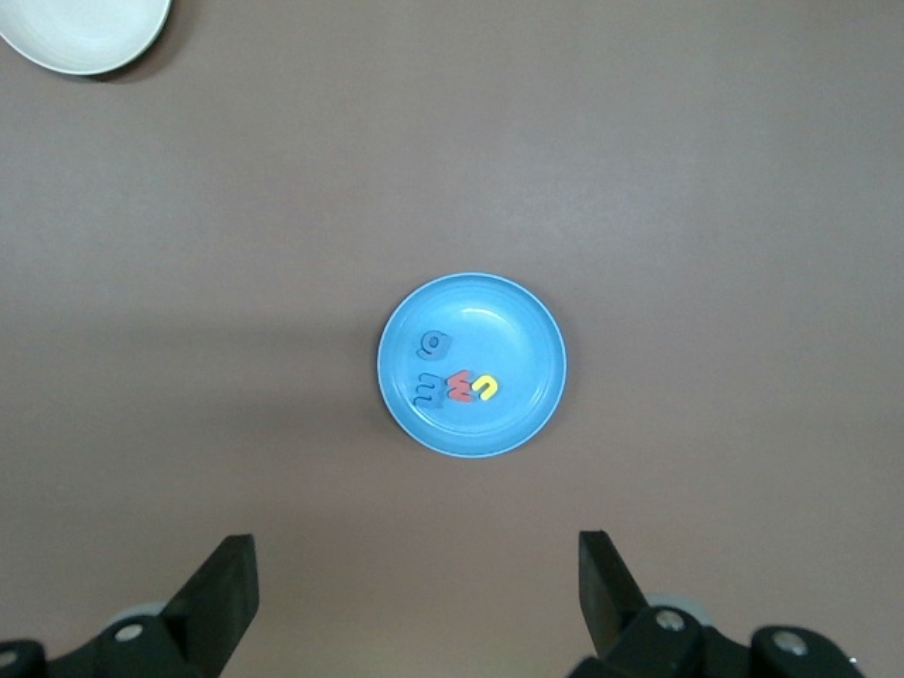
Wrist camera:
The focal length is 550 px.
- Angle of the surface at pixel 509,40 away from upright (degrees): 90 degrees
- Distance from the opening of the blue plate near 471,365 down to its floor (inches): 0.6 inches
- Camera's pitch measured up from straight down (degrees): 8 degrees
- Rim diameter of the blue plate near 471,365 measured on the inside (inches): 7.3 inches
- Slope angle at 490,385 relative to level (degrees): 2 degrees
